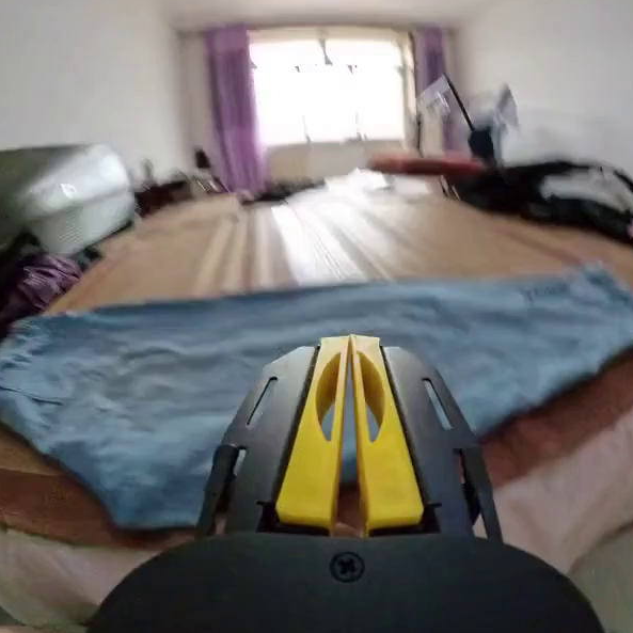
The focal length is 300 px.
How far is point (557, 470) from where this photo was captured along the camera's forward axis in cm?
28.6

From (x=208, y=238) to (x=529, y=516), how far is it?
1.592m

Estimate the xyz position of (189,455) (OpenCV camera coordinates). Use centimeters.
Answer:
(-16.0, 16.6, 33.1)

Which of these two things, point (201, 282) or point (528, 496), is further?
point (201, 282)

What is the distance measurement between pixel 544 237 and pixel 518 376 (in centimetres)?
97.3

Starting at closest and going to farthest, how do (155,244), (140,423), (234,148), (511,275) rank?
(140,423)
(511,275)
(155,244)
(234,148)

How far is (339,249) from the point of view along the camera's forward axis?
1082 mm

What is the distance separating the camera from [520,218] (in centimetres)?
125.6

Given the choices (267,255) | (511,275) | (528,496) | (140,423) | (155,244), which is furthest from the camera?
(155,244)

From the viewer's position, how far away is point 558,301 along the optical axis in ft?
1.955

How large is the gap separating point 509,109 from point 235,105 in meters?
5.012

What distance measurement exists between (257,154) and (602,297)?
6.363 meters

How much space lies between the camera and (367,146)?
5.847 metres

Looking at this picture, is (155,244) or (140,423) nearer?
(140,423)

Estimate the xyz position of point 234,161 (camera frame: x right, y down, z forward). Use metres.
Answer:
(-1.722, -3.170, 5.704)

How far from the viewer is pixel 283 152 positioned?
5.836 m

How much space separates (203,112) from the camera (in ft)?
17.150

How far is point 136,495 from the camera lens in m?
0.298

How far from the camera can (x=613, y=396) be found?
34.6 cm

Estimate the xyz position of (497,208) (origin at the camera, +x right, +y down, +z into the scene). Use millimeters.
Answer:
(939, -589, 1362)

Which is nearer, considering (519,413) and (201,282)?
(519,413)

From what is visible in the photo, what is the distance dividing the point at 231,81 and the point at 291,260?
615.7 cm

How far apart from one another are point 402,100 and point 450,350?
706.0 cm
